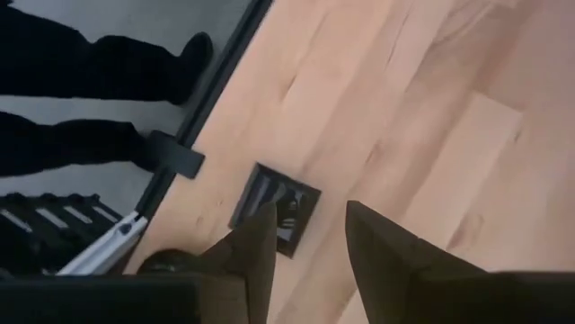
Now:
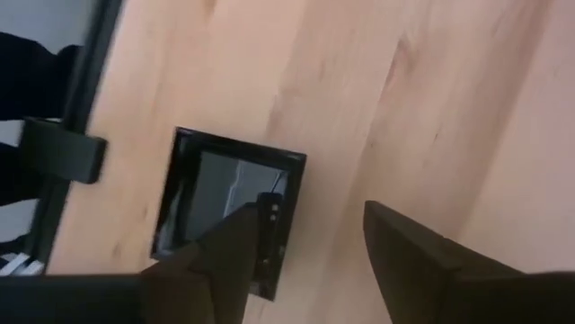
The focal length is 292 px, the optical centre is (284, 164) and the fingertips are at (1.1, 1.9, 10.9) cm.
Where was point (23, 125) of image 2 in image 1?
[151, 133]
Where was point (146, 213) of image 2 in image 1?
[221, 203]
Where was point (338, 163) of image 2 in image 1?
[335, 196]
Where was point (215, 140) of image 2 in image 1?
[273, 172]
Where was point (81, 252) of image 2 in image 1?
[175, 217]
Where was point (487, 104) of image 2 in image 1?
[410, 182]
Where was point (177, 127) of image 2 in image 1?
[256, 162]
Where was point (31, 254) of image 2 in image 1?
[141, 212]
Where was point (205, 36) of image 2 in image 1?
[276, 111]
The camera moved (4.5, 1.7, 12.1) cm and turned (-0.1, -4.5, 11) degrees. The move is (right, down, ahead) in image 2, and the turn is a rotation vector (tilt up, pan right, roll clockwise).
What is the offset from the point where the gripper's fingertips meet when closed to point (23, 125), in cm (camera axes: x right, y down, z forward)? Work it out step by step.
In image 1: (151, 133)
Lens distortion: small
Without the rotation = (151, 133) rotated by (0.1, 4.5, -11) degrees = (174, 156)
Shift in x = 174 - 23 = 151 px
Pixels from centre = 174 - 284 = -110 px
Depth = (focal length * move right - pixels from centre * move ahead) / shift = (292 * 4.5 - (-110) * 12.1) / 151 = (1314 - (-1331)) / 151 = 2645 / 151 = 17.5 cm
Right of the camera: about -15.8 cm
Down from the camera: about -2.4 cm
Offset = (right, down, depth) - fingertips = (-15.8, -2.4, 17.5) - (1.1, 1.9, 10.9) = (-16.9, -4.3, 6.6) cm
If I closed now, would that point be between the fingertips? no
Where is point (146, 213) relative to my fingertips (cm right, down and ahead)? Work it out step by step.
In image 1: (221, 203)
Lens distortion: small
Without the rotation = (221, 203) rotated by (0.1, 4.5, -11) degrees = (253, 211)
Shift in x = 253 - 146 = 107 px
Pixels from centre = 253 - 284 = -31 px
Depth = (focal length * move right - pixels from centre * move ahead) / shift = (292 * 4.5 - (-31) * 12.1) / 107 = (1314 - (-375.1)) / 107 = 1689.1 / 107 = 15.8 cm
Right of the camera = (x - centre x) * depth / focal length = (146 - 284) * 15.8 / 292 = -7.5 cm
Down from the camera = (y - centre y) * depth / focal length = (213 - 164) * 15.8 / 292 = 2.7 cm
Offset = (right, down, depth) - fingertips = (-7.5, 2.7, 15.8) - (1.1, 1.9, 10.9) = (-8.6, 0.8, 4.9) cm
If I closed now, would that point be between the fingertips? no
